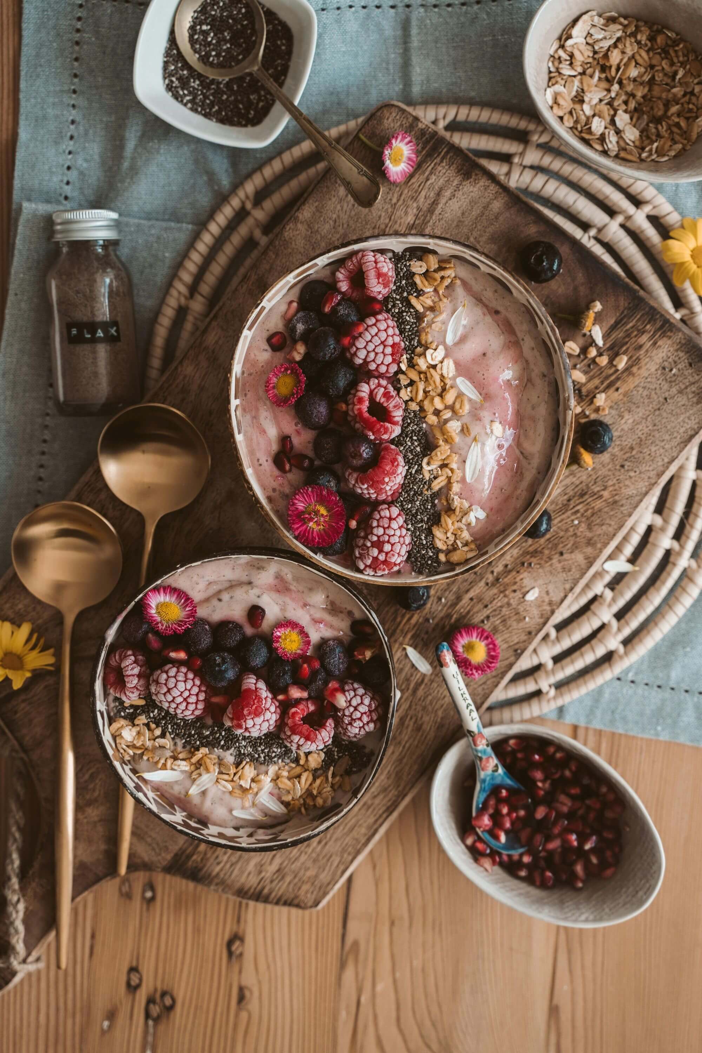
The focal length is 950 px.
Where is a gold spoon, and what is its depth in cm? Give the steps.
Position in the image: (148, 487)
Edges: (119, 874), (157, 402)
Size in the image = sqrt((157 - 119)^2 + (874 - 402)^2) = 474 px
Physical size ≈ 19.1 cm
Distance from the camera = focal length * physical size / size in the image = 950 * 19.1 / 474 = 38.3 cm
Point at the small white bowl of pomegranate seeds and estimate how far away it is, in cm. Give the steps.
Position in the image: (557, 833)
Edges: (441, 761), (654, 894)
Size in the image = sqrt((654 - 441)^2 + (894 - 761)^2) = 251 px
Physical size ≈ 10.7 cm
Distance from the camera = focal length * physical size / size in the image = 950 * 10.7 / 251 = 40.5 cm
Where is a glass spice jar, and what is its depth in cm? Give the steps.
Position in the image: (91, 316)
Edges: (84, 209), (99, 413)
Size in the image = sqrt((99 - 84)^2 + (413 - 209)^2) = 205 px
Physical size ≈ 8.5 cm
Distance from the camera = focal length * physical size / size in the image = 950 * 8.5 / 205 = 39.4 cm
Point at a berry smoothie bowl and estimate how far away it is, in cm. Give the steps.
Position in the image: (400, 409)
Edges: (368, 238), (438, 579)
Size in the image = sqrt((438 - 368)^2 + (579 - 238)^2) = 348 px
Physical size ≈ 13.0 cm
Distance from the camera = focal length * physical size / size in the image = 950 * 13.0 / 348 = 35.5 cm
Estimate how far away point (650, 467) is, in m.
0.387
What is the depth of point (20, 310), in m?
0.410
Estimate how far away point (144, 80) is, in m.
0.389
